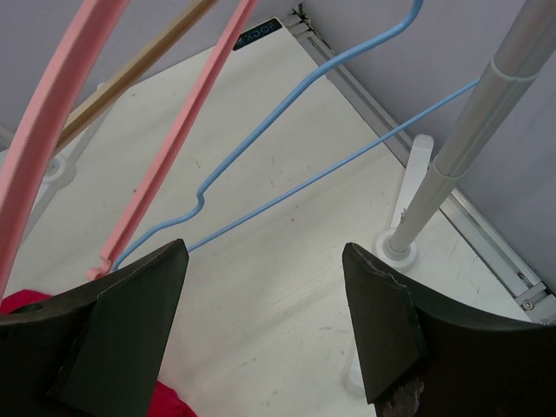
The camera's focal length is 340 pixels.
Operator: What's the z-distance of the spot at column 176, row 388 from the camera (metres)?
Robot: 0.446 metres
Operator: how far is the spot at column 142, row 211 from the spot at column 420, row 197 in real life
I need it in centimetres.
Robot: 22.5 centimetres
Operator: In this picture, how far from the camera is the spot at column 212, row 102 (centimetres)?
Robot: 61.6 centimetres
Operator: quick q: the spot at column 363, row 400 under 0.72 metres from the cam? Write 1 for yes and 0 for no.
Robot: 1
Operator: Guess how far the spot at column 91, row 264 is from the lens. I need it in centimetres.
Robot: 52.4 centimetres
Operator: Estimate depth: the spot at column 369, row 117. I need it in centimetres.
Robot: 57.9 centimetres
